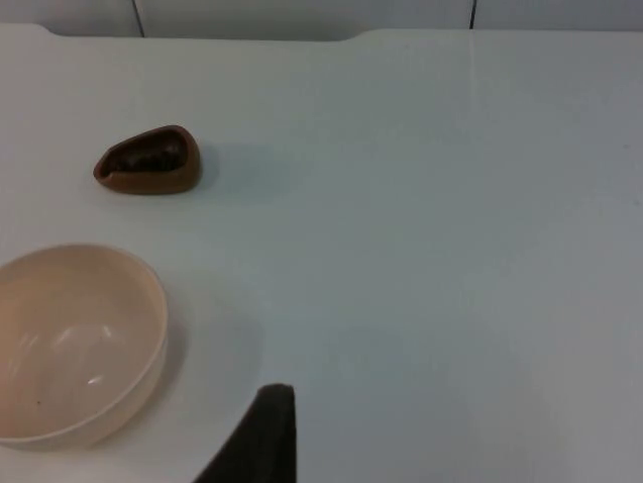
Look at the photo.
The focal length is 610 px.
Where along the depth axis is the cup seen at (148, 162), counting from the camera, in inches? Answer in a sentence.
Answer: Seen from the camera, the cup seen at (148, 162) lies at a depth of 22.4 inches.
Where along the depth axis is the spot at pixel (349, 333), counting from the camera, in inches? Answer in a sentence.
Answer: Seen from the camera, the spot at pixel (349, 333) lies at a depth of 17.9 inches.
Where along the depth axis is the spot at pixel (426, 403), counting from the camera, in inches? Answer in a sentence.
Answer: Seen from the camera, the spot at pixel (426, 403) lies at a depth of 16.4 inches.
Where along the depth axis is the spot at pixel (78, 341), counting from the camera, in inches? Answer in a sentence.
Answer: Seen from the camera, the spot at pixel (78, 341) lies at a depth of 18.1 inches.
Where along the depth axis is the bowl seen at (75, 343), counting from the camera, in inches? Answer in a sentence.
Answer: Seen from the camera, the bowl seen at (75, 343) lies at a depth of 18.1 inches.
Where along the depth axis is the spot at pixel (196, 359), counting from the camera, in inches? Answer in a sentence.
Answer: Seen from the camera, the spot at pixel (196, 359) lies at a depth of 17.6 inches.
